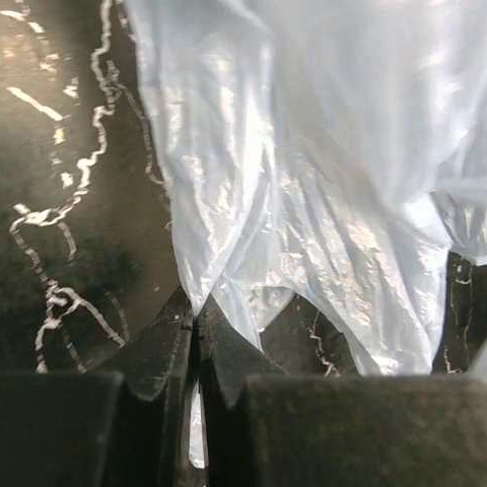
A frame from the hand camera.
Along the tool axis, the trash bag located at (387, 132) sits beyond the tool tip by 68 millimeters.
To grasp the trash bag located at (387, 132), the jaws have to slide right.
